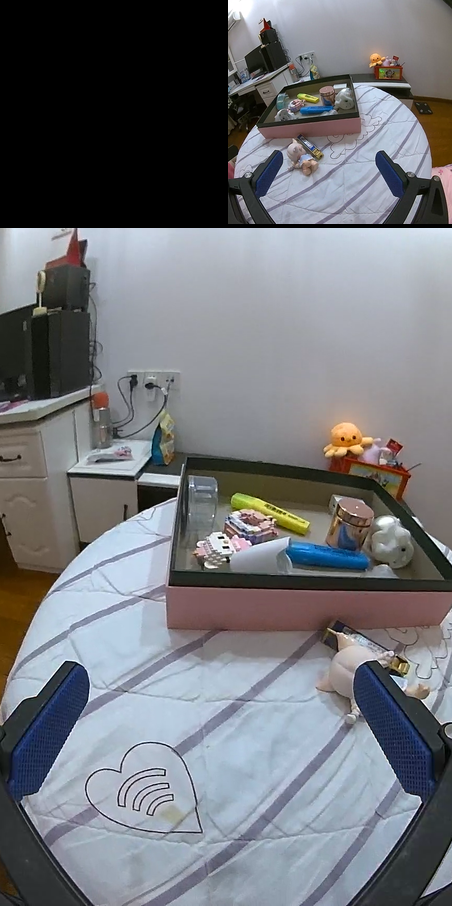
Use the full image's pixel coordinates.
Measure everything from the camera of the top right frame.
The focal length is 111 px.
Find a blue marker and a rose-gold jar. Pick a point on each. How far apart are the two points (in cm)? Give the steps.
Blue marker: at (316, 109), depth ≈ 31.8 cm
Rose-gold jar: at (327, 95), depth ≈ 31.1 cm
Offset in the image plane ≈ 5.0 cm
Depth offset = 31.8 - 31.1 = 0.7 cm
Straight-line distance = √(offset in the image plane² + depth offset²) = √(5.0² + 0.7²) = 5.0 cm
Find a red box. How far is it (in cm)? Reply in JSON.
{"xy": [388, 72], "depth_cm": 98.8}
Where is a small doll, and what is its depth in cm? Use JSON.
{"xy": [302, 158], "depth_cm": 20.1}
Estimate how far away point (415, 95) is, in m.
1.233
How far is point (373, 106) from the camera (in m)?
0.297
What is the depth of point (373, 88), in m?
0.370
